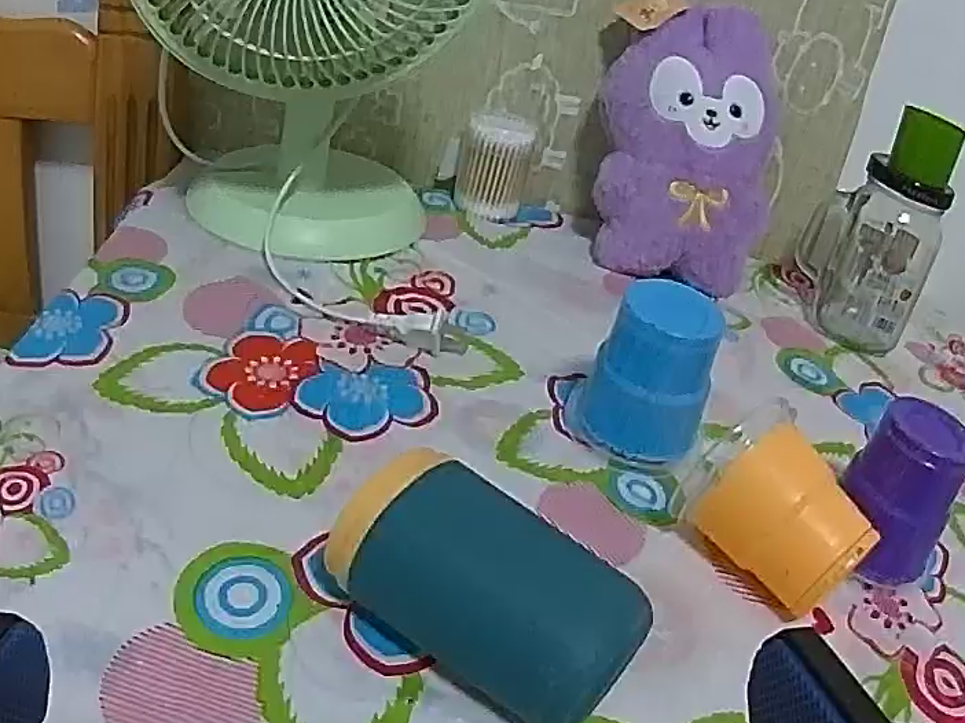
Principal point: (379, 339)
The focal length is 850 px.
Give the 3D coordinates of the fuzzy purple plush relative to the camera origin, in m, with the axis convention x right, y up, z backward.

(0.212, 0.164, -0.564)

